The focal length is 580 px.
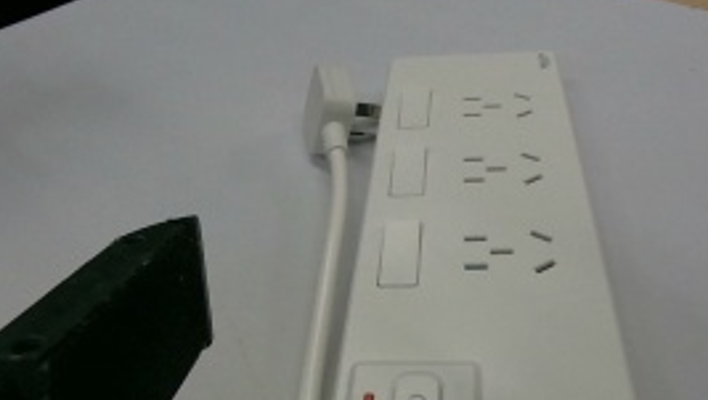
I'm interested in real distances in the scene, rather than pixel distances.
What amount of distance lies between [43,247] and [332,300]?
0.481 ft

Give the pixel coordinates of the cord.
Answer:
(322, 319)

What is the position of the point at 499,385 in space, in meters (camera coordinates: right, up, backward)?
(0.042, -0.053, -0.161)

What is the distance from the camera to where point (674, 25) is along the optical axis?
13.06 inches

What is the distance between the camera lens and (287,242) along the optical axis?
251 millimetres

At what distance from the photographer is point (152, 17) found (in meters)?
0.447

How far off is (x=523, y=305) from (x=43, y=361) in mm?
145

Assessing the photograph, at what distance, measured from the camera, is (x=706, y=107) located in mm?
272

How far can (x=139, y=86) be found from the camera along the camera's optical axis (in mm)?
370

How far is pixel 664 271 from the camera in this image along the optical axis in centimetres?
20.7

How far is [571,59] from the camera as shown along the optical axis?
12.64 inches

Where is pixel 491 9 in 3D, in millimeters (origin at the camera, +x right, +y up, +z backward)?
(93, 128, -379)

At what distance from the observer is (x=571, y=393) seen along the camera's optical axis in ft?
0.509

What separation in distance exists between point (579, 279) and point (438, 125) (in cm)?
9.9

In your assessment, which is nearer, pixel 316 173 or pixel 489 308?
pixel 489 308

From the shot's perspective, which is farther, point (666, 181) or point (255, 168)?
point (255, 168)

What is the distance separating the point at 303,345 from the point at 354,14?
266 millimetres

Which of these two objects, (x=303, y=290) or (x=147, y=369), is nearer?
(x=147, y=369)
